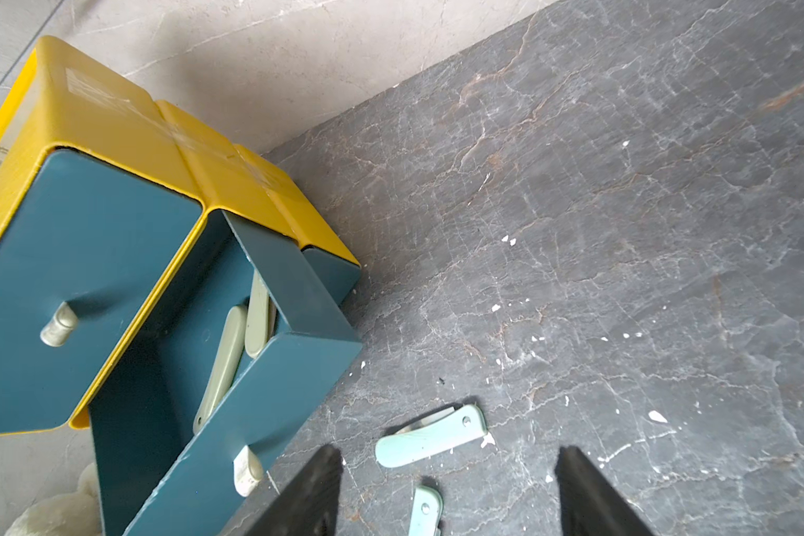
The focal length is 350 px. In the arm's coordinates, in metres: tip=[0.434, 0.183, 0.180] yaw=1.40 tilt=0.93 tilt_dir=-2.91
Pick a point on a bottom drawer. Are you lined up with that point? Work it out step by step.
Bottom drawer: pixel (179, 478)
Spot straight below the gripper: (573, 428)
Offset right in the picture ~ -0.185 m
Offset up in the picture ~ -0.023 m
Picture right, in the arm's axes = (cos(yaw), sin(yaw)) = (cos(1.40), sin(1.40)) = (0.170, 0.985)
Picture up, in the arm's axes = (-sin(yaw), cos(yaw)) = (-0.985, 0.170)
Move = offset right * picture right + offset up * picture up = -0.185 * (0.170, 0.985) + (-0.023) * (-0.985, 0.170) = (-0.009, -0.186) m
Goal = tip + move = (0.434, 0.183) + (-0.009, -0.186) = (0.425, -0.003) m
Distance to move = sqrt((-0.009)**2 + (-0.186)**2) = 0.186 m
Lined up (within 0.02 m)? 0.186 >= 0.02, so no
